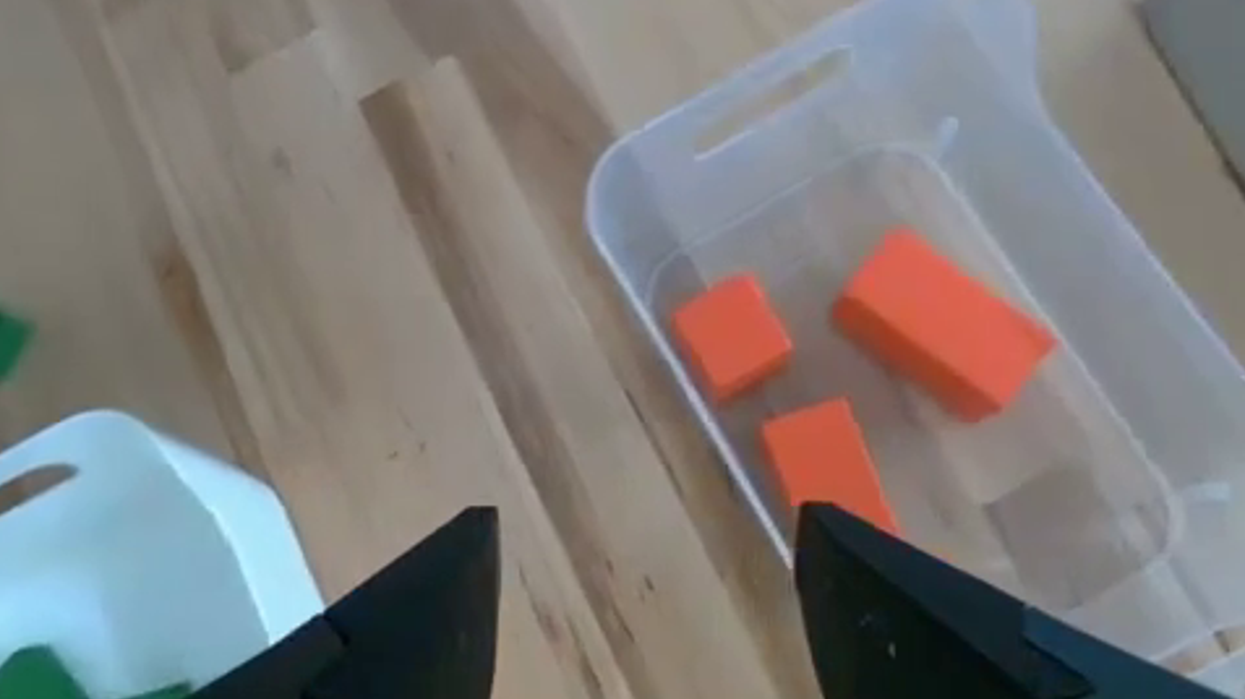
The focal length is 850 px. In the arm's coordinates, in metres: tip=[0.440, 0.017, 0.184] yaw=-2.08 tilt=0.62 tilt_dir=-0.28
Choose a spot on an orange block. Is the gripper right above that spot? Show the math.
Orange block: at (930, 322)
Where the gripper would land: (697, 578)
Error right in the picture ≈ 0.076 m
Error up in the picture ≈ 0.078 m
Picture right, in the arm's axes = (cos(yaw), sin(yaw)) = (cos(-2.08), sin(-2.08)) = (-0.487, -0.873)
Picture up, in the arm's axes = (-sin(yaw), cos(yaw)) = (0.873, -0.487)
Move = error right · picture right + error up · picture up = 0.076 · (-0.487, -0.873) + 0.078 · (0.873, -0.487) = (0.031, -0.104) m
Goal = tip + move = (0.440, 0.017) + (0.031, -0.104) = (0.471, -0.087) m
Distance to move = √(0.031² + (-0.104)²) = 0.109 m
Lined up (within 0.02 m)? 0.109 ≥ 0.02, so no
